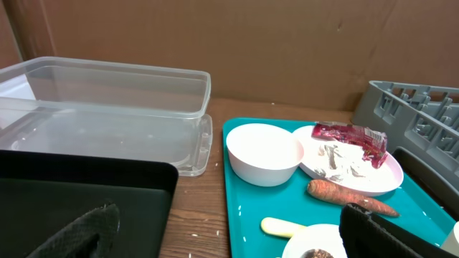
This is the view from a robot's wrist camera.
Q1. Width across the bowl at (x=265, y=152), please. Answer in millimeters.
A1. 116

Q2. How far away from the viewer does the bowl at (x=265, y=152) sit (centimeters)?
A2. 39.5

